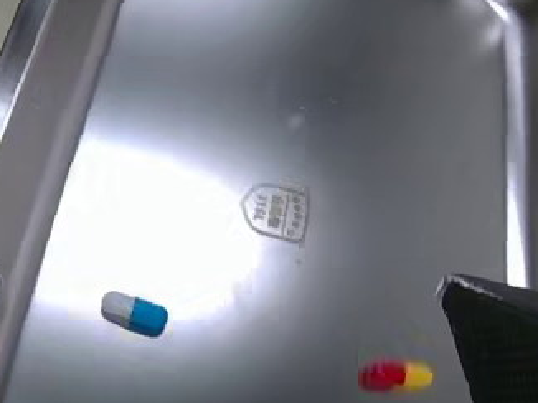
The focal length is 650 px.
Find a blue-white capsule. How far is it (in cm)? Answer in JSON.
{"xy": [142, 316], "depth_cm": 19.4}
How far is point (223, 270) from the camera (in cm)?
21.0
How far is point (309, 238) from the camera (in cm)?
22.0
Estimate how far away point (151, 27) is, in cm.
24.3
